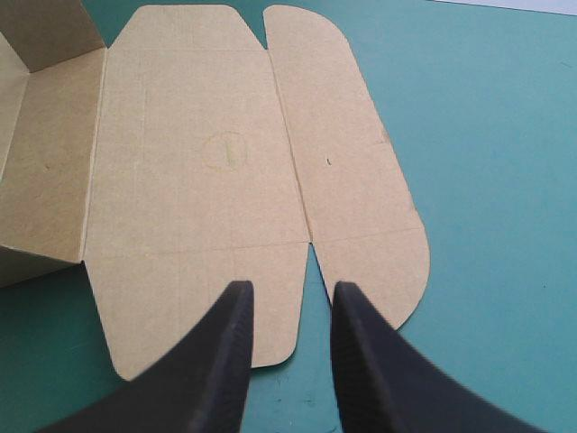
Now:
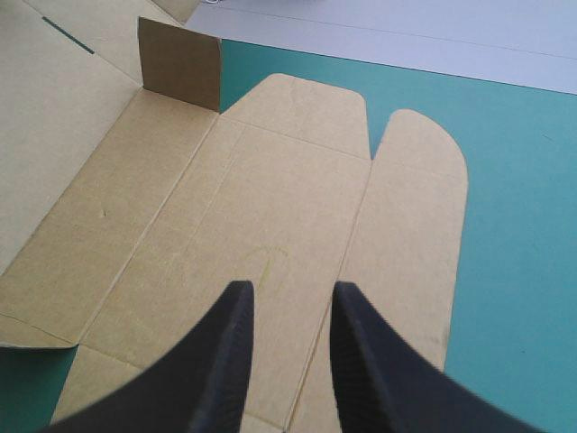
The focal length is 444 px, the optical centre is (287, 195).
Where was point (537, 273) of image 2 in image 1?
[555, 205]
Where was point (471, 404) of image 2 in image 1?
on the gripper
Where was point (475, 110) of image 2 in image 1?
[485, 38]
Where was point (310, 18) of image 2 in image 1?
out of view
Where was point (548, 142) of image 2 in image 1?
[564, 68]
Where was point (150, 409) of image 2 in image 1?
on the gripper
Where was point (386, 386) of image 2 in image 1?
on the gripper
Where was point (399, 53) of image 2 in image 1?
out of view
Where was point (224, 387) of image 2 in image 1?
on the gripper
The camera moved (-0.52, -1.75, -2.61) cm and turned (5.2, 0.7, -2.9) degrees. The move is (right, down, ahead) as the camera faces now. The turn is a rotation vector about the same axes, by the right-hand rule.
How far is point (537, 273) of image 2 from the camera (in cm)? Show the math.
Same point in image 1: (555, 205)
Lens distortion: small
With the camera's turn undone = (555, 205) rotated by (-5.2, -0.7, 2.9) degrees = (548, 259)
Shift in y = 259 - 273 = -14 px
Pixels from centre = 259 - 195 = 64 px
Depth = (focal length × move down - pixels from centre × move ahead) / shift = (444 × (-1.75) - 64 × (-2.61)) / (-14) = (-777 - (-167.04)) / (-14) = -609.96 / (-14) = 43.6 cm
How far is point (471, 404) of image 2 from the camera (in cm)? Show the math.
Same point in image 1: it moves with the camera, so can't triangulate
Depth by eye ≈ 6.8 cm
